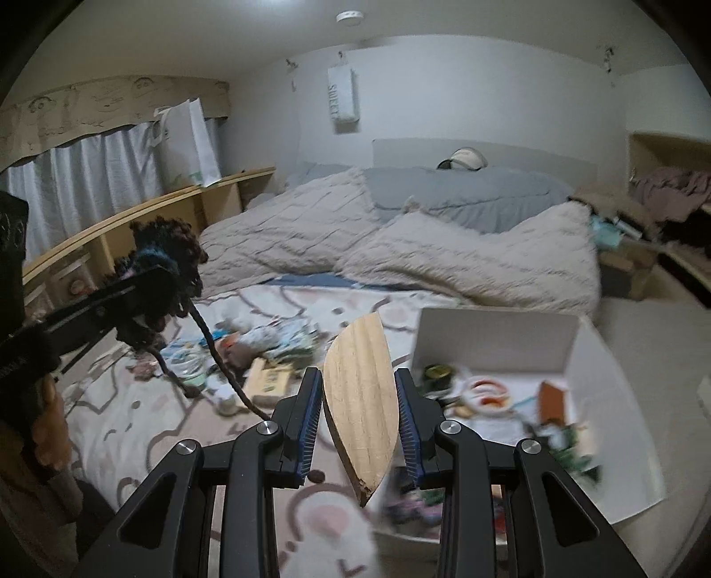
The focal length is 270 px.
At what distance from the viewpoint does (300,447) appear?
0.229ft

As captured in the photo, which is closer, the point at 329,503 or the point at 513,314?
the point at 329,503

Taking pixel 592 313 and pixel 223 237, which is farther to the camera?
pixel 223 237

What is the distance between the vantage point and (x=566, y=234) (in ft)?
1.587

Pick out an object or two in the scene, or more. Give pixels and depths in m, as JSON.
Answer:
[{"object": "white box", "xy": [497, 342], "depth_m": 0.372}, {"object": "bed", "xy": [133, 412], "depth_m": 0.341}]

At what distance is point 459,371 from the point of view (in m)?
0.393

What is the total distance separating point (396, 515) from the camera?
215 millimetres

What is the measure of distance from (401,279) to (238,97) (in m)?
1.480

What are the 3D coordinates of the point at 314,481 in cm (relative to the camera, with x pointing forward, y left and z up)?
(27.4, 5.1, -20.5)

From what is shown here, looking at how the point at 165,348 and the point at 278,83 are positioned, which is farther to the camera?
the point at 278,83

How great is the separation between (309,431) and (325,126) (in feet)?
4.680

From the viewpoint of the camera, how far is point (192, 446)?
0.062m

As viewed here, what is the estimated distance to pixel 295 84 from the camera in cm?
104.4

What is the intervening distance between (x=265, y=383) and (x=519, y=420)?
0.365 metres

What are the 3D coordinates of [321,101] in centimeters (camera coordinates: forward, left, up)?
(107.5, 17.8, 101.8)

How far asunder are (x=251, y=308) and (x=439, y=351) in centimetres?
45.2

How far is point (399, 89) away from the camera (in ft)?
3.155

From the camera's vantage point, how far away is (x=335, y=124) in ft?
3.709
